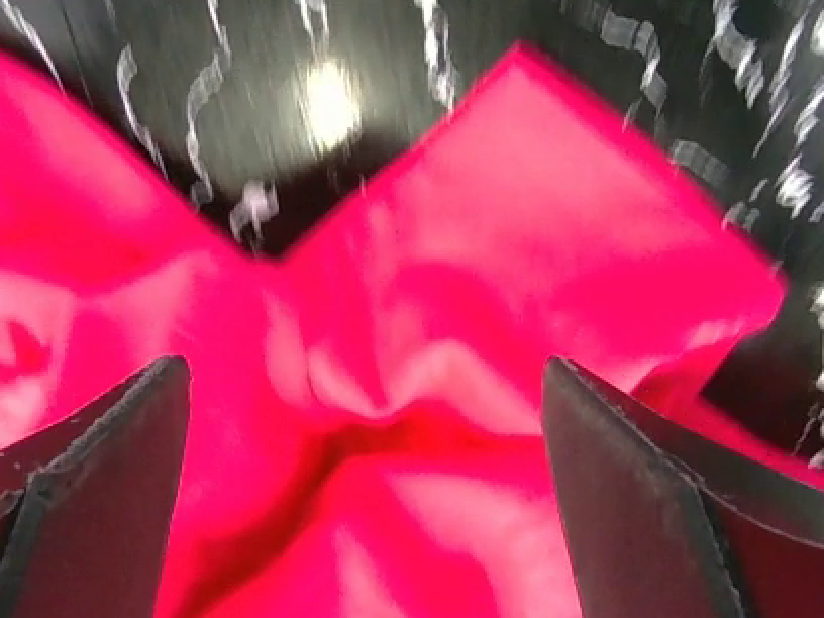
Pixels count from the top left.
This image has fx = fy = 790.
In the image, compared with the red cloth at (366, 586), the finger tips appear higher.
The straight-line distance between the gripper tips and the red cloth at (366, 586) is 8.7 centimeters.
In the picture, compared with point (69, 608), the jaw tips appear higher.
